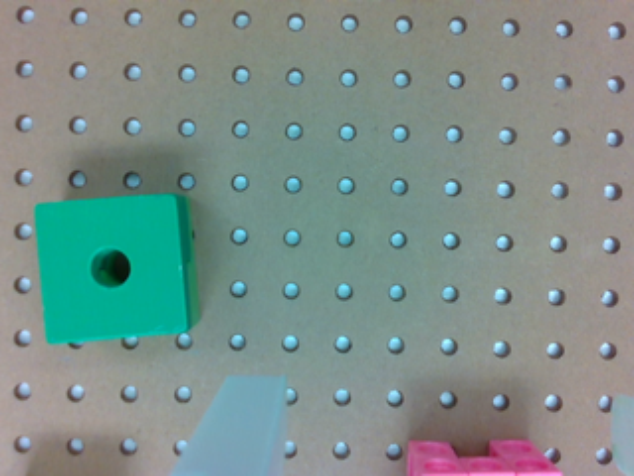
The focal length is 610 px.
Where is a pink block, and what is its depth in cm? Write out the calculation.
Position in the image: (430, 459)
Opposite edges: (409, 458), (456, 458)
Size in the image = 456 - 409 = 47 px
Physical size ≈ 2.1 cm
Distance from the camera = focal length × physical size / size in the image = 610 × 2.1 / 47 = 27.3 cm
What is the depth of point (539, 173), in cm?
29.2
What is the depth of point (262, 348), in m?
0.29
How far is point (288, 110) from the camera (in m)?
0.29
